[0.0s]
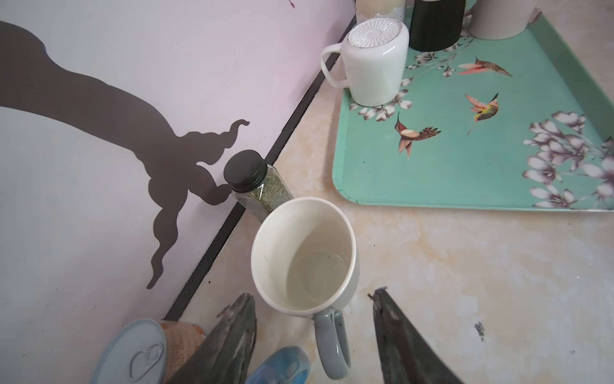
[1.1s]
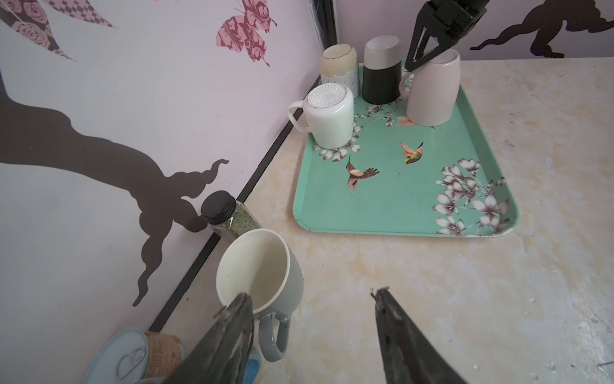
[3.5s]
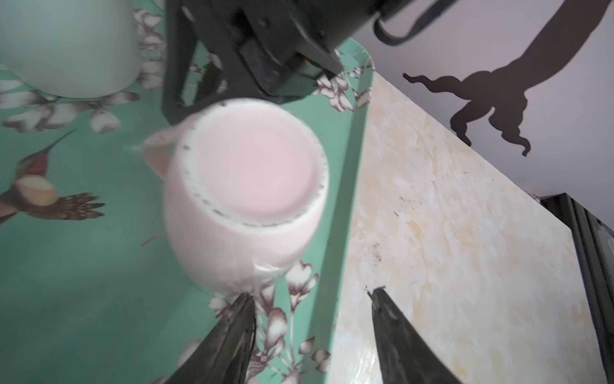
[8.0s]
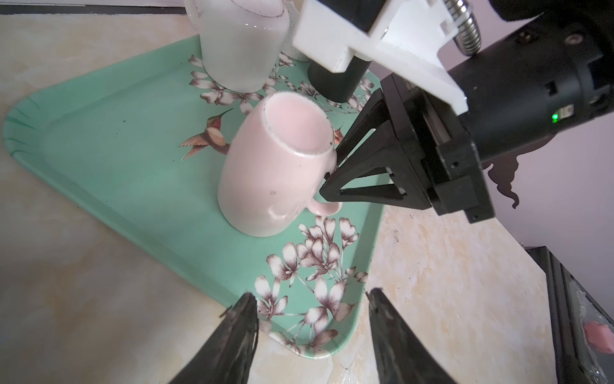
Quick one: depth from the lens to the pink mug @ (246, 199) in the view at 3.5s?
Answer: 0.070 m
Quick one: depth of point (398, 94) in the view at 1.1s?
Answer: 0.471 m
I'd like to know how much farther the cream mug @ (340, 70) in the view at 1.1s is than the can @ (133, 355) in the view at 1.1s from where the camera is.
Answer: 0.220 m
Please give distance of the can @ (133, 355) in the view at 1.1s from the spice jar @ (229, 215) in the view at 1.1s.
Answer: 0.172 m
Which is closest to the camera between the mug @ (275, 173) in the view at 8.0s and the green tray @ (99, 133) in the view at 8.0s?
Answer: the mug
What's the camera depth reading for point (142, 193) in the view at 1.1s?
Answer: 0.311 m
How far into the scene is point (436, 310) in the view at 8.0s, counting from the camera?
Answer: 0.259 m
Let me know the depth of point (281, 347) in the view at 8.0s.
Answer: 0.173 m
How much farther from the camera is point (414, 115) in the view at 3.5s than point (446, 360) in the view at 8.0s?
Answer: 0.095 m
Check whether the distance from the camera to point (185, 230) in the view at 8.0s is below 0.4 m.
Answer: yes
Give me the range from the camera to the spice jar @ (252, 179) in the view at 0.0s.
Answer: 0.207 m
